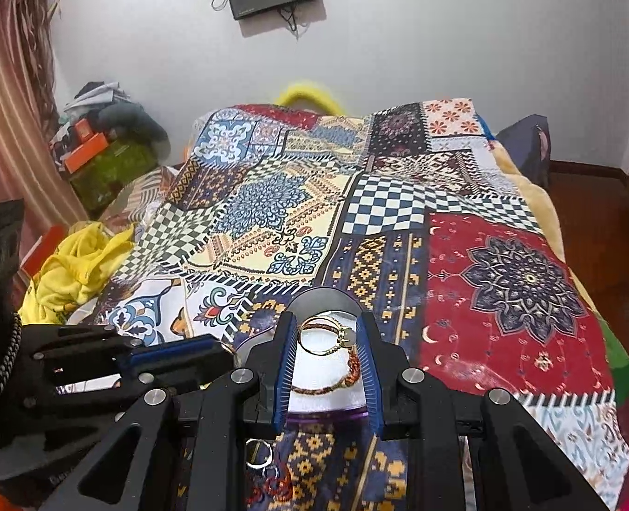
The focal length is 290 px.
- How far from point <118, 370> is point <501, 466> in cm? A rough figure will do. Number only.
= 17
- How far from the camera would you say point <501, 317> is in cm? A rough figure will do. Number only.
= 17
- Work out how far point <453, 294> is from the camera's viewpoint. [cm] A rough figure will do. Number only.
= 20
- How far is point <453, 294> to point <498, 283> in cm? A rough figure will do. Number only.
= 4
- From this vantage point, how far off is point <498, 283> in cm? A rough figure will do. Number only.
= 19
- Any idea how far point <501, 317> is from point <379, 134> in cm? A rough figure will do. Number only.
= 57
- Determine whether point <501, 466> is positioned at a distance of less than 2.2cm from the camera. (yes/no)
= no
